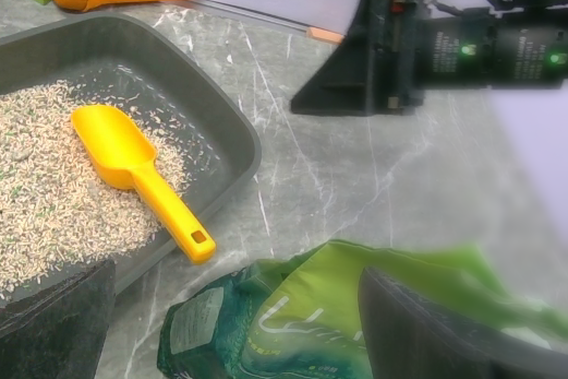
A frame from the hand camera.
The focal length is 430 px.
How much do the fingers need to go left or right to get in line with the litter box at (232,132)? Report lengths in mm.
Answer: Best guess: 21 mm to the left.
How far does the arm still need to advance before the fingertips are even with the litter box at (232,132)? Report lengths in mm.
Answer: Something like 316 mm.
